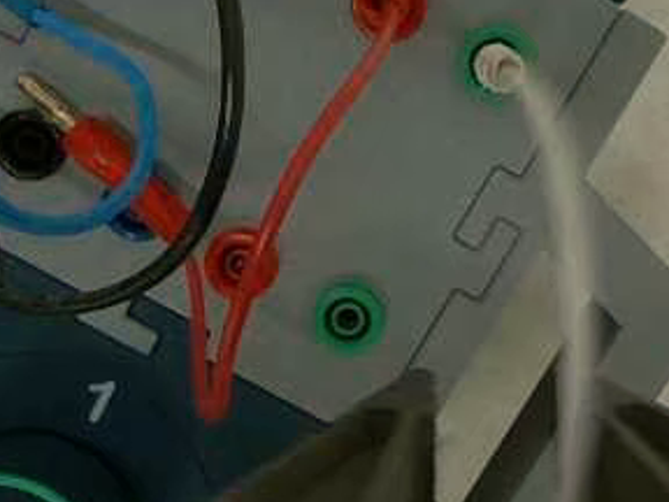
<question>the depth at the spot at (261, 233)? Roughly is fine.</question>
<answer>19 cm.</answer>
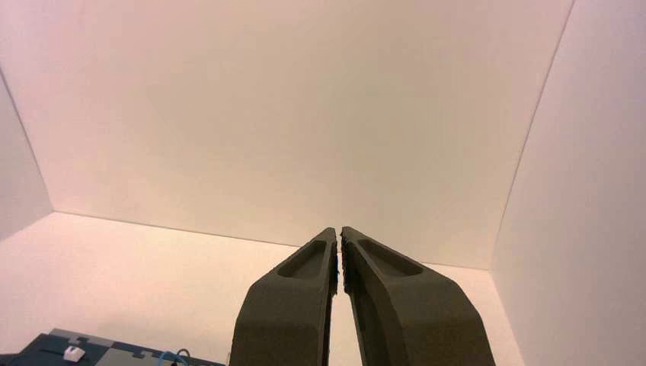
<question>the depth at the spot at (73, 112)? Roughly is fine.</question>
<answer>72 cm.</answer>
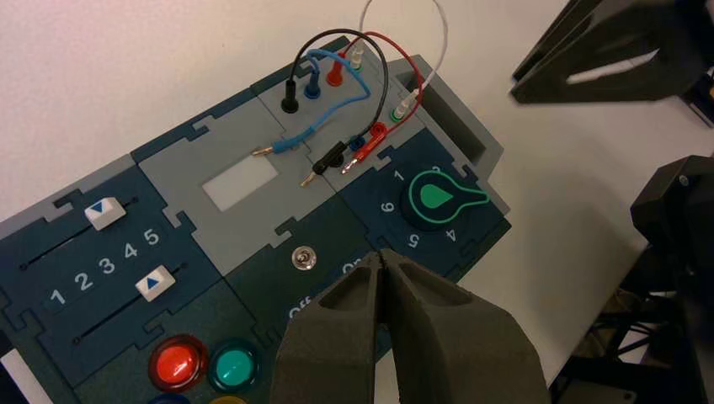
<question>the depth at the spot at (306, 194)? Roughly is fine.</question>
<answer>27 cm.</answer>
